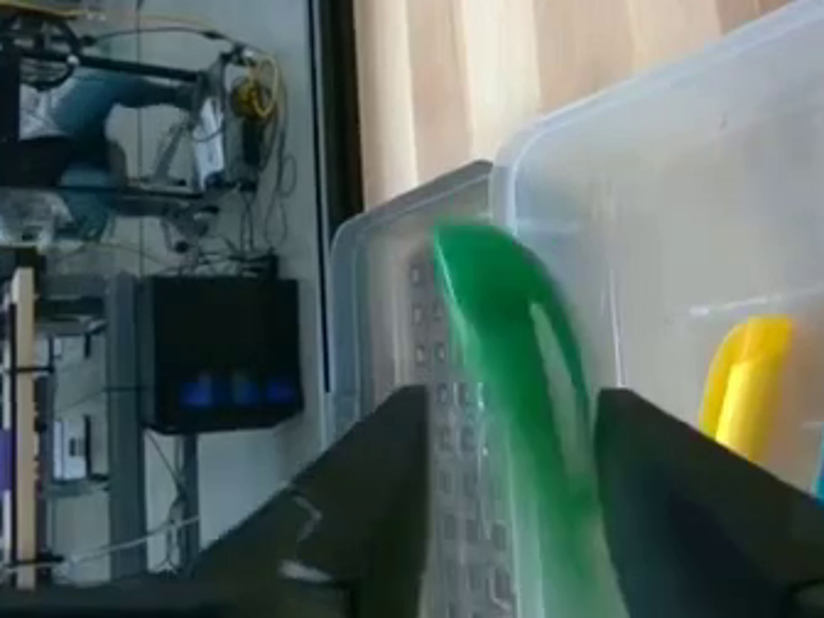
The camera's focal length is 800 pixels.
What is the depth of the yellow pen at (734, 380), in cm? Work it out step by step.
Physical size ≈ 1.8 cm
Endpoints: (707, 375), (781, 390)
Size in pixels = √((781 - 707)² + (390 - 375)²) = 76 px
Distance = focal length × physical size / size in pixels = 800 × 1.8 / 76 = 18.9 cm
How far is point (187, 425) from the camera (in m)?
2.393
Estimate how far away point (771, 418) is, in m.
0.186
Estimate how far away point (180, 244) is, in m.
3.160
